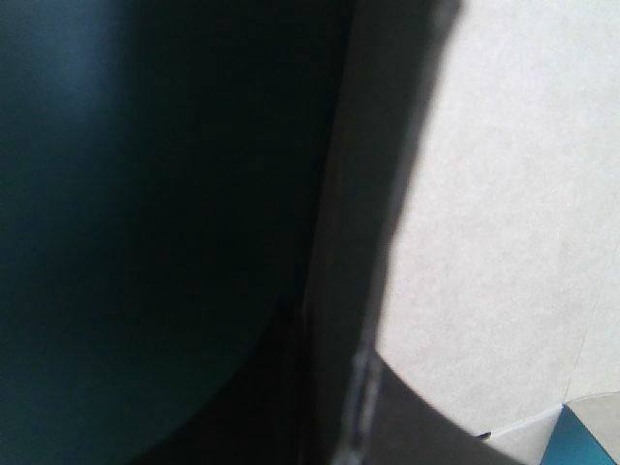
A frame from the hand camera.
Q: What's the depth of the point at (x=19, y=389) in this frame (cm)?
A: Somewhere near 11.9 cm.
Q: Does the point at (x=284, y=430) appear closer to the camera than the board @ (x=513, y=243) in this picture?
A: Yep.
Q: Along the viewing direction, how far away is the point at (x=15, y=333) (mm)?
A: Roughly 115 mm from the viewpoint.
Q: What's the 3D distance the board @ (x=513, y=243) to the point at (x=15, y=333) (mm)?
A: Close to 174 mm.
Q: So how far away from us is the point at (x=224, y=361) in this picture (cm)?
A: It's about 14.5 cm away.
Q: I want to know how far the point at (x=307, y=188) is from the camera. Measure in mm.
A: Around 138 mm.
